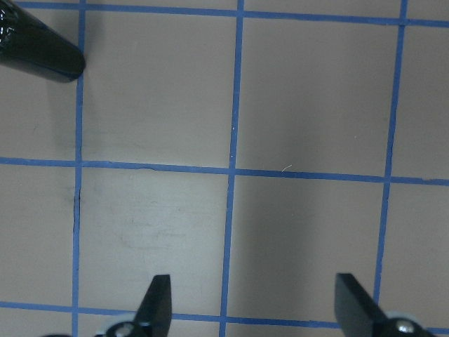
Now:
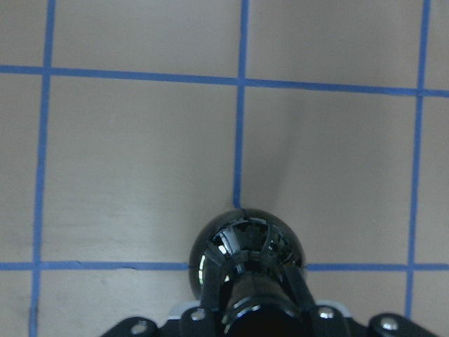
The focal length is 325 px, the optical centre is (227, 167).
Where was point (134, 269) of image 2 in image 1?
[152, 169]
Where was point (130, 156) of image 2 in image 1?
[148, 78]
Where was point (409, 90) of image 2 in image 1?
[392, 20]
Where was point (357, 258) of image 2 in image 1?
[338, 167]
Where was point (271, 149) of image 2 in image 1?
[266, 73]
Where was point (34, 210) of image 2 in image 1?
[75, 120]
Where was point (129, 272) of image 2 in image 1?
[148, 171]
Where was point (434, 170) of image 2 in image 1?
[413, 92]
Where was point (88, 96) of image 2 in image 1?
[115, 28]
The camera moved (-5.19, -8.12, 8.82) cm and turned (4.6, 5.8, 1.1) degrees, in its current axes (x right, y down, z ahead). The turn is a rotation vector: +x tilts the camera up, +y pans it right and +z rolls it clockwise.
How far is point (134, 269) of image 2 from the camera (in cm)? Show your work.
In image 1: (152, 169)
Lens distortion: small
Corrected for the turn = (152, 169) rotated by (-4.6, -5.8, -1.1) degrees = (116, 197)
Shift in y = 197 − 269 = -72 px
Pixels from centre = 197 − 167 = 30 px
Depth = (focal length × move down − pixels from centre × move ahead) / shift = (325 × (-8.12) − 30 × 8.82) / (-72) = (-2639 − 264.6) / (-72) = -2903.6 / (-72) = 40.3 cm
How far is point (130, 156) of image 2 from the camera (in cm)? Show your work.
In image 1: (148, 78)
Lens distortion: small
Corrected for the turn = (148, 78) rotated by (-4.6, -5.8, -1.1) degrees = (112, 105)
Shift in y = 105 − 156 = -51 px
Pixels from centre = 105 − 167 = -62 px
Depth = (focal length × move down − pixels from centre × move ahead) / shift = (325 × (-8.12) − (-62) × 8.82) / (-51) = (-2639 − (-546.84)) / (-51) = -2092.16 / (-51) = 41.0 cm
